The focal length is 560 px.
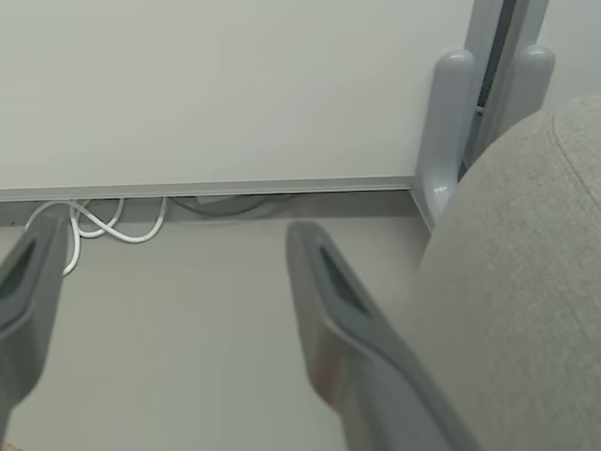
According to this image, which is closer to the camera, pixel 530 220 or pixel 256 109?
pixel 530 220

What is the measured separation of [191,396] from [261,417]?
7.4 centimetres

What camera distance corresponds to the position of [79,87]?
59.2cm

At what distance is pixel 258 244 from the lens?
736mm

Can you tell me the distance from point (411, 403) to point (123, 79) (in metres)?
0.591

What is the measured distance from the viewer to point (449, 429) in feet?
0.235

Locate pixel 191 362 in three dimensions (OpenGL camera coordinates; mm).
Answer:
(-119, -148, -595)

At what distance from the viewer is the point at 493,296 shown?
0.315 metres

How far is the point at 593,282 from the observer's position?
263mm

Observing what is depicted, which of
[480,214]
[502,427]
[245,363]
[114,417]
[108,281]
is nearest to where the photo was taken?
[502,427]

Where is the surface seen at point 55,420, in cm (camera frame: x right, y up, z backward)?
(-24.5, -19.8, -52.8)

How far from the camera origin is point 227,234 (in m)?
0.750

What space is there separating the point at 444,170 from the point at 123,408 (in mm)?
454

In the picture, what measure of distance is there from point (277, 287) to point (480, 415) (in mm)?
387

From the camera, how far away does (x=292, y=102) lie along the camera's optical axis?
639 millimetres

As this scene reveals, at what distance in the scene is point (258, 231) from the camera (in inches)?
29.81

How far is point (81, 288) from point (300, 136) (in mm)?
326

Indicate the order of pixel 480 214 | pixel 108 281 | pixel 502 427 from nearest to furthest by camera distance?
1. pixel 502 427
2. pixel 480 214
3. pixel 108 281

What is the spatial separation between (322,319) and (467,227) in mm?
294

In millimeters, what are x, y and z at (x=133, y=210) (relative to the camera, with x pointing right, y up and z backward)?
(-239, 21, -773)

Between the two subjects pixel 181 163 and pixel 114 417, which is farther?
pixel 181 163

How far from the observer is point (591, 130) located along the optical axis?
32.6 centimetres

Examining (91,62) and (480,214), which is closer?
(480,214)
